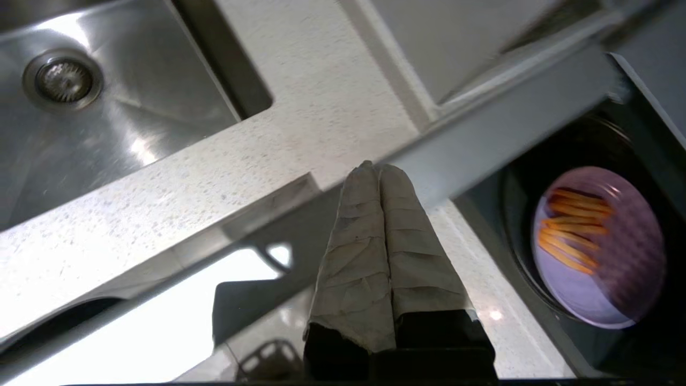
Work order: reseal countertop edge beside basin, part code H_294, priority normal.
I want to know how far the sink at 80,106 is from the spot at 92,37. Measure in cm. 13.8 cm
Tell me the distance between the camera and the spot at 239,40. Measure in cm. 48.2 cm
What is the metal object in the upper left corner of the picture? It is a stainless steel sink.
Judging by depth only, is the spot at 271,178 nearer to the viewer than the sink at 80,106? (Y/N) Y
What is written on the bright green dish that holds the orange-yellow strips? The dish is pale purple rather than bright green, and no writing can be seen on it.
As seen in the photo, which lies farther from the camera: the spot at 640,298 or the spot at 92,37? The spot at 92,37
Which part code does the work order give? H_294
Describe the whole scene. A gripper with two wrapped, pale grey fingers reaches over a speckled, light-coloured counter in what looks like a kitchen. There is a metal basin with a drain on one side, and a pale purple dish holding orange-yellow strips on the other. The view is tilted and some parts are blurry.
